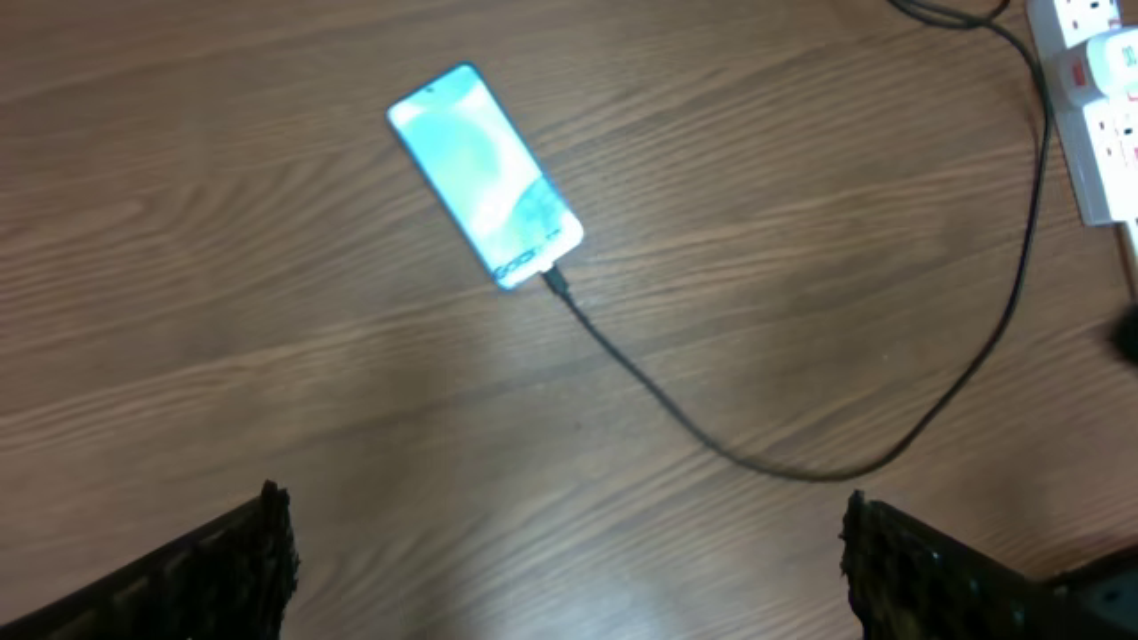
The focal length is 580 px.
the phone at (495, 189) observed depth: 426 millimeters
the phone at (495, 189) physical width: 72 millimeters
longest side of the phone at (495, 189): 159 millimeters
